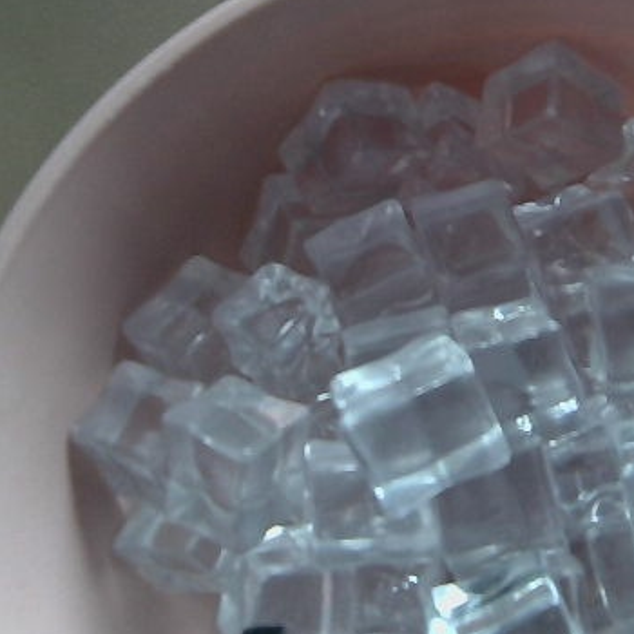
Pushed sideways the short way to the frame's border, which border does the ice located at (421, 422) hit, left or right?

right

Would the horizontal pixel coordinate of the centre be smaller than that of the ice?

yes

